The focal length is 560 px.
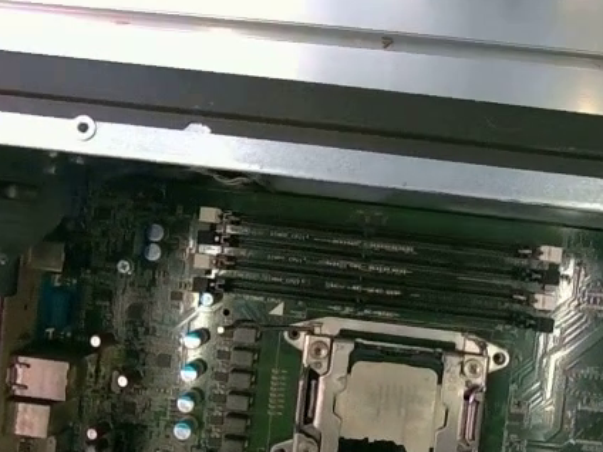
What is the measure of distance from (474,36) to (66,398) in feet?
0.84

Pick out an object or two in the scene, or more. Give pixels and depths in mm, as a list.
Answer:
- capacitor tops [185, 371]: 257 mm

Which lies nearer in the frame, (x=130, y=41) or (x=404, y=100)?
(x=404, y=100)

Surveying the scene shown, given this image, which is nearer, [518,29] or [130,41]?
[518,29]

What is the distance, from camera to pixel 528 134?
4.21 inches

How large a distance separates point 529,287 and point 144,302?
0.18 meters

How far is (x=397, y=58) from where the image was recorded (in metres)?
0.29

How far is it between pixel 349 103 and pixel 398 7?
0.20 meters

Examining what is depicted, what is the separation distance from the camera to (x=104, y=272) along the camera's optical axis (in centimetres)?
27.2

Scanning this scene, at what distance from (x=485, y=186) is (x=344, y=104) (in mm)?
32

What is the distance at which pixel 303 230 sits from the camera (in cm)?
26.2

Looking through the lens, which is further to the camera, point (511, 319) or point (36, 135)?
point (511, 319)

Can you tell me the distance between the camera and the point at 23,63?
0.386 ft

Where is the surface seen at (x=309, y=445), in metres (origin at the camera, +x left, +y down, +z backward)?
(-0.004, 0.100, -0.253)

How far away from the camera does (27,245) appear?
0.22 meters

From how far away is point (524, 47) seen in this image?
0.922 ft

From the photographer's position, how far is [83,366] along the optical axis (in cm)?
25.5

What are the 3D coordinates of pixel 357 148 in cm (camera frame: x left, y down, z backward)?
(-1.1, -1.5, -11.1)
